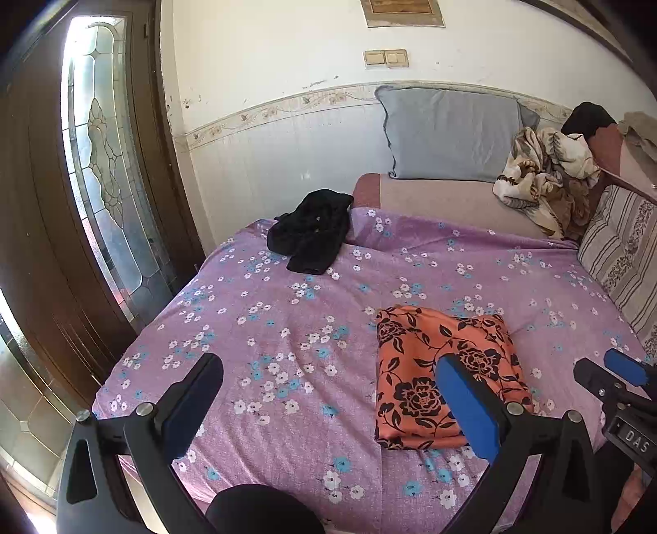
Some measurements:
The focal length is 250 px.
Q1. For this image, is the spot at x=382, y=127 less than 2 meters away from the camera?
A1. Yes.

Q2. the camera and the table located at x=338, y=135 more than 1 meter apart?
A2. I can't see the table here.

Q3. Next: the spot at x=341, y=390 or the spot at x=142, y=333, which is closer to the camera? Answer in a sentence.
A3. Between the spot at x=341, y=390 and the spot at x=142, y=333, the one more in the foreground is the spot at x=341, y=390.

